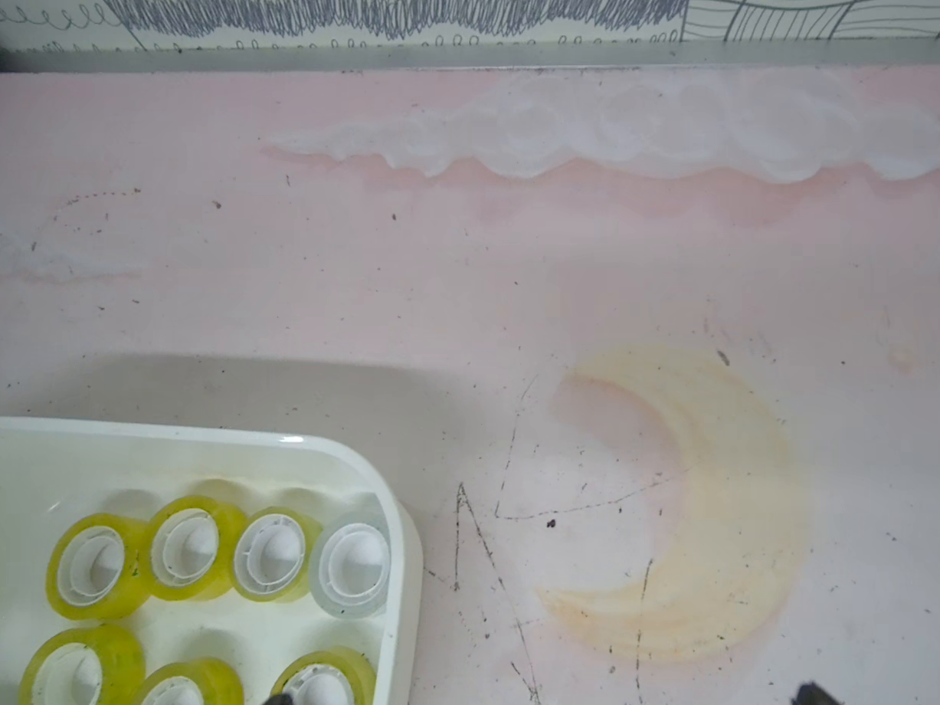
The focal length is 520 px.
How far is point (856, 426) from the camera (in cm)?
26.3
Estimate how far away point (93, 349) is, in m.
0.316
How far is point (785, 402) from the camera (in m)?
0.270
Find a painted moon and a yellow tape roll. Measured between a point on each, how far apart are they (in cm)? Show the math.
Painted moon: pixel (716, 585), depth: about 24.8 cm
Yellow tape roll: pixel (83, 674), depth: about 26.5 cm
Gap in the image plane: about 32.4 cm
Depth gap = 26.5 - 24.8 = 1.7 cm
Total distance = sqrt(gap in the image plane^2 + depth gap^2) = sqrt(32.4^2 + 1.7^2) = 32.4 cm
